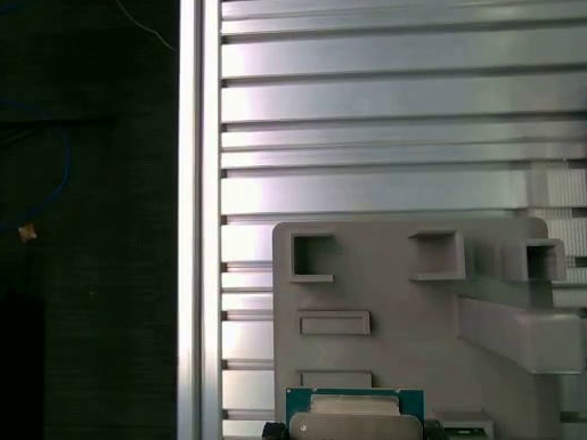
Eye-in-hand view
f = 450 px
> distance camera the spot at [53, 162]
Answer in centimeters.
136.1
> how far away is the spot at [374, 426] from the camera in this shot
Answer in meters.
0.152
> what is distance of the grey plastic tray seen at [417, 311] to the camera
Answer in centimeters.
36.6
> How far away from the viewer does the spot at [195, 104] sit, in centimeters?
40.2
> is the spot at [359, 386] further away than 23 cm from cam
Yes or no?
Yes
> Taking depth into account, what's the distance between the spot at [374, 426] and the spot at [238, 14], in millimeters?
365
